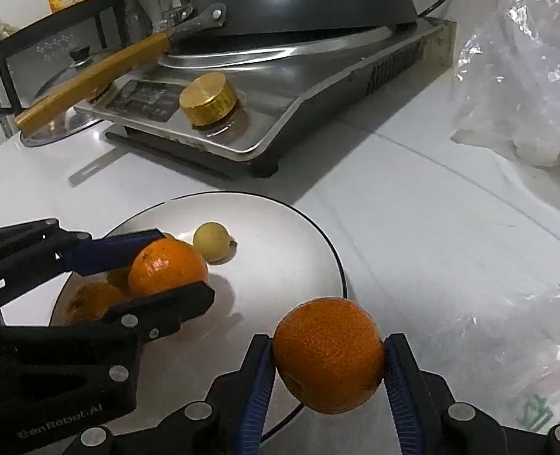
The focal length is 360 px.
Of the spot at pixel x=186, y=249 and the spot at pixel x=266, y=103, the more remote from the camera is the spot at pixel x=266, y=103.
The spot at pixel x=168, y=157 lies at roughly 0.364 m from the camera.
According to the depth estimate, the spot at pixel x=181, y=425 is 0.072 m from the camera.
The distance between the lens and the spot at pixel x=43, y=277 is 0.157 m.
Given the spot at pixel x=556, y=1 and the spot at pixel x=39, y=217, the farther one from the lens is the spot at pixel x=39, y=217.
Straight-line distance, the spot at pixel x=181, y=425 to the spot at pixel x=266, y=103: 0.216 m.
